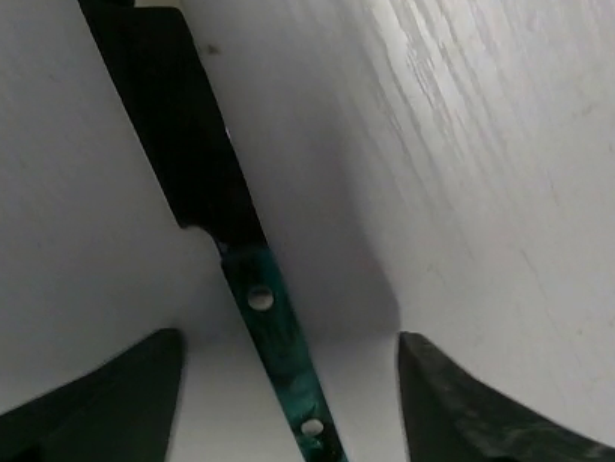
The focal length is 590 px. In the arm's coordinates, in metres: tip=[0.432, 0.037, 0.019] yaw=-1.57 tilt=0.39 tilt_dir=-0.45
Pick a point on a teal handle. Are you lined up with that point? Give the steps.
Teal handle: at (293, 396)
Where the gripper would land: (287, 342)
Error right in the picture ≈ 0.001 m
Error up in the picture ≈ -0.019 m
Picture right, in the arm's axes = (cos(yaw), sin(yaw)) = (cos(-1.57), sin(-1.57)) = (0.001, -1.000)
Picture up, in the arm's axes = (-sin(yaw), cos(yaw)) = (1.000, 0.001)
Move = error right * picture right + error up * picture up = 0.001 * (0.001, -1.000) + (-0.019) * (1.000, 0.001) = (-0.019, -0.001) m
Target = tip + move = (0.432, 0.037) + (-0.019, -0.001) = (0.413, 0.036) m
Distance to move = sqrt((-0.019)^2 + (-0.001)^2) = 0.019 m
Lined up (within 0.02 m)? 0.019 < 0.02, so yes
